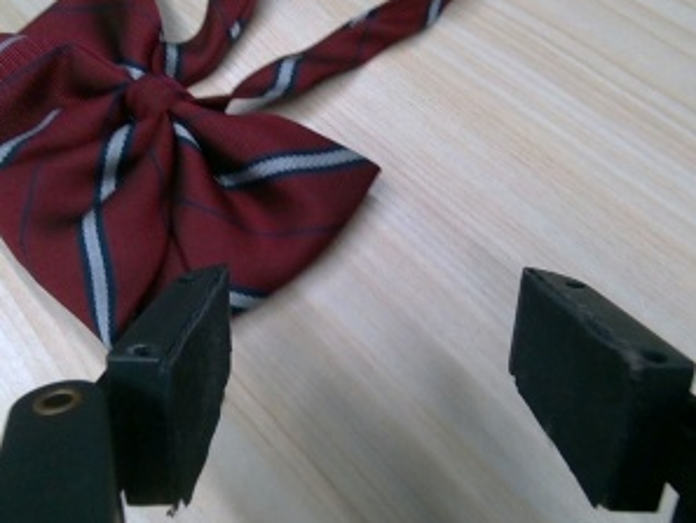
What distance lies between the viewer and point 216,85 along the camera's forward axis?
6.33 inches

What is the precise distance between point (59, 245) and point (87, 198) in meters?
0.014

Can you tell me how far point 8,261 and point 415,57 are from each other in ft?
0.450

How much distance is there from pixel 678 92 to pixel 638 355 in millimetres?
131

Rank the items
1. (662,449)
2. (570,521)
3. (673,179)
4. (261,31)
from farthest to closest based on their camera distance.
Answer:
1. (261,31)
2. (673,179)
3. (570,521)
4. (662,449)

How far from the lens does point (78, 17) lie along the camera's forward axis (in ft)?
0.527

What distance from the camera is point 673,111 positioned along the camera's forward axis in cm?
15.9

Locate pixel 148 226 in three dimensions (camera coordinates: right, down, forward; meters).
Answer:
(-0.051, -0.009, 0.127)

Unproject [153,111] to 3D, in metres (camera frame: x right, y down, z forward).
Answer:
(-0.054, -0.042, 0.139)

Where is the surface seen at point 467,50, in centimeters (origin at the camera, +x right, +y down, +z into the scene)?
(3.9, -6.8, 16.7)

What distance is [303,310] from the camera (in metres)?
0.133

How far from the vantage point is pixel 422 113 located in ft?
0.515

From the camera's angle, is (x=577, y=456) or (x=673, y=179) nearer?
(x=577, y=456)

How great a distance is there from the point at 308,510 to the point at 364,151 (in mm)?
97

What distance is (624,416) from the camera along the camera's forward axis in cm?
6.7

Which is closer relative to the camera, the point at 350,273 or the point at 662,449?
the point at 662,449

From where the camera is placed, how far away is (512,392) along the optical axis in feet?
0.412

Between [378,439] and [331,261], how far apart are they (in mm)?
47

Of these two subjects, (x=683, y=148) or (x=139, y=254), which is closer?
(x=139, y=254)

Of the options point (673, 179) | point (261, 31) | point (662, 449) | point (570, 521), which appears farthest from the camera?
point (261, 31)

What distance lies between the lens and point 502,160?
5.95 inches

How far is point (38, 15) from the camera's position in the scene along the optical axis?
0.539ft

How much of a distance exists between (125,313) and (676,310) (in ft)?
0.453
